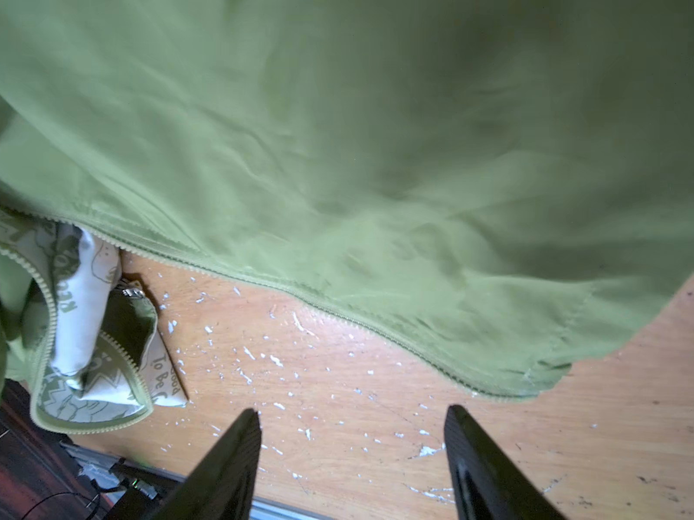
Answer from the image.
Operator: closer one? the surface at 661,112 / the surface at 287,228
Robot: The surface at 661,112
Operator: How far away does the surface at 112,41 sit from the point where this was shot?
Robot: 11.3 cm
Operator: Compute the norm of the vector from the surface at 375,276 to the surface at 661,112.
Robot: 10.7 cm
